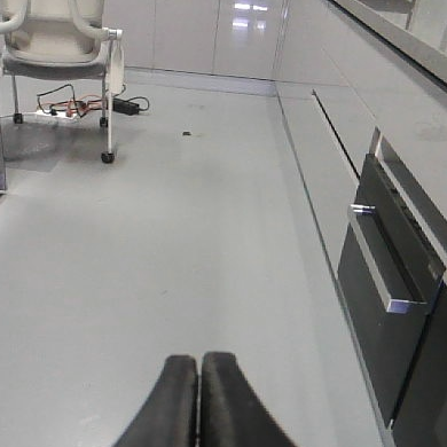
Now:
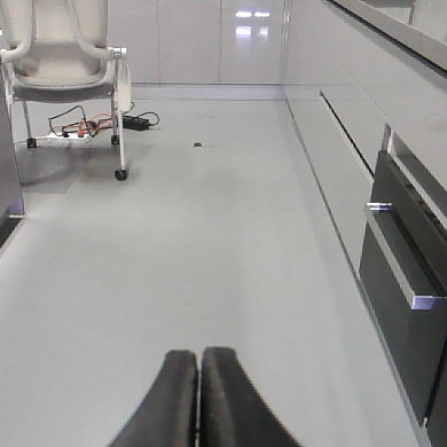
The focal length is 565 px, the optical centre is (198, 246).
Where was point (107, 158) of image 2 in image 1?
[94, 140]
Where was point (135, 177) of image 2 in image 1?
[122, 161]
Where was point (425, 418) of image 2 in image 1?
[391, 420]
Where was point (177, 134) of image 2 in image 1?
[166, 121]
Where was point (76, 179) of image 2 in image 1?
[61, 158]
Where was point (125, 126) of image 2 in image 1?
[115, 109]
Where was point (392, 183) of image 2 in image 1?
[377, 187]
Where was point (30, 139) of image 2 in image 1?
[17, 114]
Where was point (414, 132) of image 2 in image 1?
[402, 137]
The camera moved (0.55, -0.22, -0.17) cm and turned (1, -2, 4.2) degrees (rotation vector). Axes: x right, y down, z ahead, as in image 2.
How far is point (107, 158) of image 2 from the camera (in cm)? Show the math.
Same point in image 1: (94, 140)
Lens distortion: small
Corrected for the turn = (94, 140) rotated by (-1, 2, -4.2) degrees = (107, 158)
Shift in x = 107 - 107 = 0 px, too small to triangulate
Depth ≈ 289.9 cm
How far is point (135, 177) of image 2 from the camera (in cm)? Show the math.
Same point in image 1: (122, 161)
Lens distortion: small
Corrected for the turn = (122, 161) rotated by (-1, 2, -4.2) degrees = (137, 176)
Shift in x = 137 - 135 = 2 px, too small to triangulate
Depth ≈ 266.9 cm
